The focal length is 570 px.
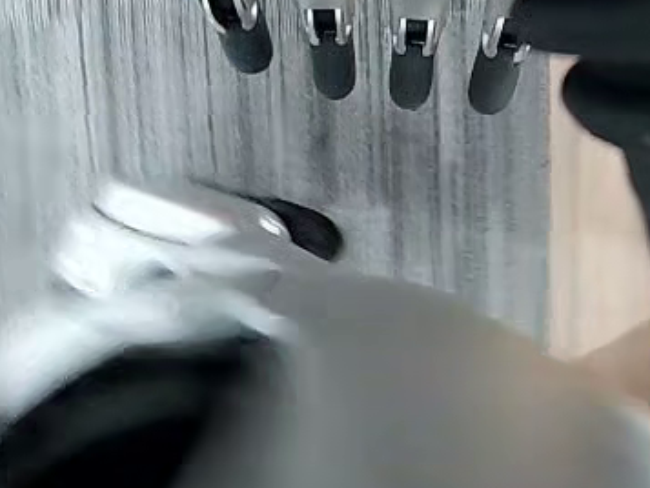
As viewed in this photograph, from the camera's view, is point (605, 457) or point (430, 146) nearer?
point (605, 457)

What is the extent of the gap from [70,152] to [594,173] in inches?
19.95

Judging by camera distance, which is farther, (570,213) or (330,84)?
(570,213)

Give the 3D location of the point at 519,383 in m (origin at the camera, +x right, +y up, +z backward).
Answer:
(0.045, -0.032, -0.129)

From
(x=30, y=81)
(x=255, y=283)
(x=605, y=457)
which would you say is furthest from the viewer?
(x=30, y=81)

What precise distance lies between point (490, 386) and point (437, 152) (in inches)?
19.04

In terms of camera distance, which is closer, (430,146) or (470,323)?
(470,323)

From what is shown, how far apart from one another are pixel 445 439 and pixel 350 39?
4.45 inches

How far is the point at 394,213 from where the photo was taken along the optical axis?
0.588m

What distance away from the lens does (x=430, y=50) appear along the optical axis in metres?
0.156

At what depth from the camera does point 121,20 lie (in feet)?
1.765

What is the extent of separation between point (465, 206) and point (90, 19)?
403 mm

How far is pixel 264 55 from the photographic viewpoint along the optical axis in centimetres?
16.7

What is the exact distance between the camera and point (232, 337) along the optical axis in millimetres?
174

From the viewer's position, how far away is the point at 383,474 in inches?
4.49

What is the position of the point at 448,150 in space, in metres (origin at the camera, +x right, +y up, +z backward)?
(0.131, 0.100, -0.590)

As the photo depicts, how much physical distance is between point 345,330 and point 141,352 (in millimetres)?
64

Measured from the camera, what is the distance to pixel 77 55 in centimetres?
53.6

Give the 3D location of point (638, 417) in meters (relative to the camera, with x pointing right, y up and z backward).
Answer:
(0.065, -0.036, -0.114)

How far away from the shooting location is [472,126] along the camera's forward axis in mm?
591

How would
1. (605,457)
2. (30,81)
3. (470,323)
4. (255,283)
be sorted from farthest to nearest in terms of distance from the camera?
1. (30,81)
2. (255,283)
3. (470,323)
4. (605,457)

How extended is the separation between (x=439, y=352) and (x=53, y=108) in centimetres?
50.3

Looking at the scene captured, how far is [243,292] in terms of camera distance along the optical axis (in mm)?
194
